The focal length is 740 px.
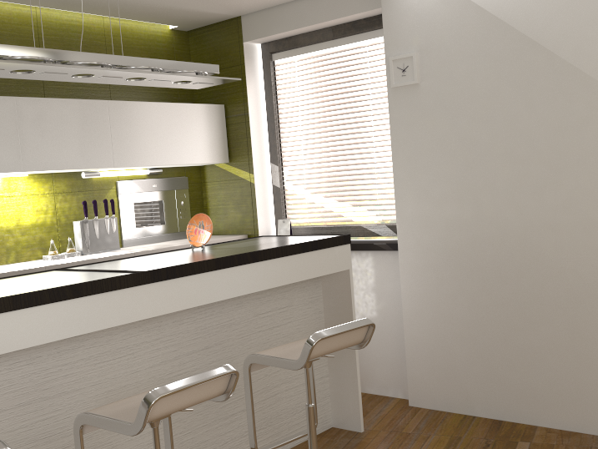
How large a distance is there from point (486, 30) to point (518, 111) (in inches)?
19.0

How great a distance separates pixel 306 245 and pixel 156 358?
3.27 ft

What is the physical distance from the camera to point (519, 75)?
13.1ft

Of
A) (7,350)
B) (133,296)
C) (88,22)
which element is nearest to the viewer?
(7,350)

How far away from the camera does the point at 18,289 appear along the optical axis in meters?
2.78

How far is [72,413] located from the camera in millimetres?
2980

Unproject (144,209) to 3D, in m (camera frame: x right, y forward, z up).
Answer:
(-1.11, 5.31, 0.11)

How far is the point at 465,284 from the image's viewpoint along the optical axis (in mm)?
4310

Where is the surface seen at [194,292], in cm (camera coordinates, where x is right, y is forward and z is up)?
(-46, 324, -30)

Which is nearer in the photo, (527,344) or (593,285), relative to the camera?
(593,285)

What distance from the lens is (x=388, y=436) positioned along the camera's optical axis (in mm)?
4126

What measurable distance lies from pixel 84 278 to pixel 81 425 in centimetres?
70

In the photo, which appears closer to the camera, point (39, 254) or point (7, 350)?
point (7, 350)

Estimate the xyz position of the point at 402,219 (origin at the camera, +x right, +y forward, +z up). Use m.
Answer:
(0.63, 4.54, 0.03)

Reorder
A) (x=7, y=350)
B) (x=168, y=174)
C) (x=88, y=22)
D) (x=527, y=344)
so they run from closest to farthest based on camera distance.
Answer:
(x=7, y=350) < (x=527, y=344) < (x=88, y=22) < (x=168, y=174)

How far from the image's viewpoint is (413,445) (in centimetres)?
396

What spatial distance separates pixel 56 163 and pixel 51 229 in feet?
1.77

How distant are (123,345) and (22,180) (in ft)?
6.16

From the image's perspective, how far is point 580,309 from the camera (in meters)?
3.91

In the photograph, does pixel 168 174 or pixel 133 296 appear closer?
pixel 133 296

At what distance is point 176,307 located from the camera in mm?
3156

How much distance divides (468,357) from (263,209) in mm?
1916

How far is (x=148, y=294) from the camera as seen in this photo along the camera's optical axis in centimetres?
304
